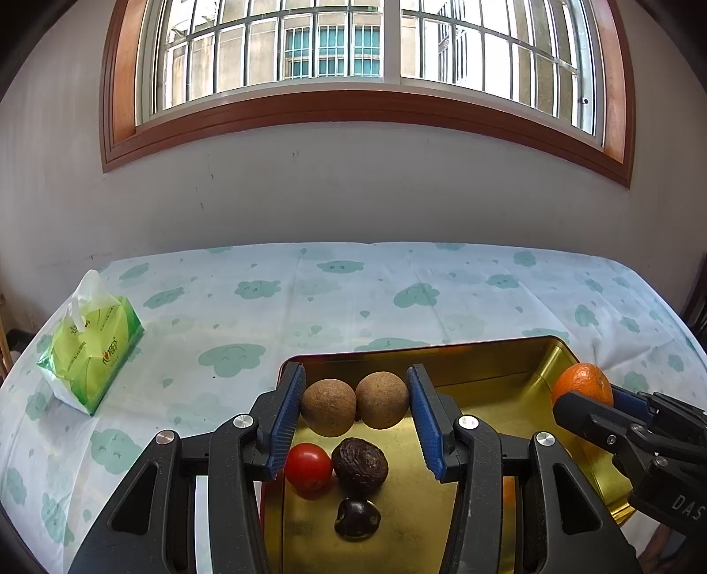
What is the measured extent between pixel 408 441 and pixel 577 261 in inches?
22.72

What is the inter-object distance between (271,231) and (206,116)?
310mm

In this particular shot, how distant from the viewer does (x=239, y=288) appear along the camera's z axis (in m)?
0.35

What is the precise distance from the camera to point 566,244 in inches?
22.94

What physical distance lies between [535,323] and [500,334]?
6.5cm

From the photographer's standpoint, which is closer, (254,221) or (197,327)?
(197,327)

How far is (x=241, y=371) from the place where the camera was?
22.7 cm

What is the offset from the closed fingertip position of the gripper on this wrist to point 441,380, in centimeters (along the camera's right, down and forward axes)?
(7.1, 3.3, 7.8)

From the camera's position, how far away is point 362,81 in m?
0.47

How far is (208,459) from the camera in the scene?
6.3cm

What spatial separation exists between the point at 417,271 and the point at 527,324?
17.4 cm

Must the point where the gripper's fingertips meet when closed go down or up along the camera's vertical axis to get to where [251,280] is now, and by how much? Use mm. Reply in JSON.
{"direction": "up", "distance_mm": 61}

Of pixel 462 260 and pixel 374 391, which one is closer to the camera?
pixel 374 391

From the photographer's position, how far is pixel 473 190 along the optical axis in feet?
1.72

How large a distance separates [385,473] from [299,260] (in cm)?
33.3

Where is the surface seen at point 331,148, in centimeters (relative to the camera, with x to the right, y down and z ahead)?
(-4.7, -30.0, 48.2)

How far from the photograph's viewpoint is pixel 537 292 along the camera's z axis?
34.6cm

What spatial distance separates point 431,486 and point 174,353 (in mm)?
268

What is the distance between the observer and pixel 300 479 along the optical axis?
131 millimetres

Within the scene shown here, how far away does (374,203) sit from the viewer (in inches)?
21.41

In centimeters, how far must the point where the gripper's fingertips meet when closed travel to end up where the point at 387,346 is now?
13.6

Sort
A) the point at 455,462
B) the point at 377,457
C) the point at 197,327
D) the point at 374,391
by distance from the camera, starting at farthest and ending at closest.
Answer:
the point at 197,327 → the point at 377,457 → the point at 374,391 → the point at 455,462

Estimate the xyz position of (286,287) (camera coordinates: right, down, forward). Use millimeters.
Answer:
(-89, -16, 347)

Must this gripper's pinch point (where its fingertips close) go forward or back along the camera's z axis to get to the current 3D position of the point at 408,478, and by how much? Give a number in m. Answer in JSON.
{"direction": "forward", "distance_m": 0.021}

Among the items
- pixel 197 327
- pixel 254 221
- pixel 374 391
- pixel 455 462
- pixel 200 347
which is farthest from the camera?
pixel 254 221

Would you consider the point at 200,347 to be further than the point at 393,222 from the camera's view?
No

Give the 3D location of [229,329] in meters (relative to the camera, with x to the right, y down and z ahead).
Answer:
(-0.137, 0.033, 0.275)
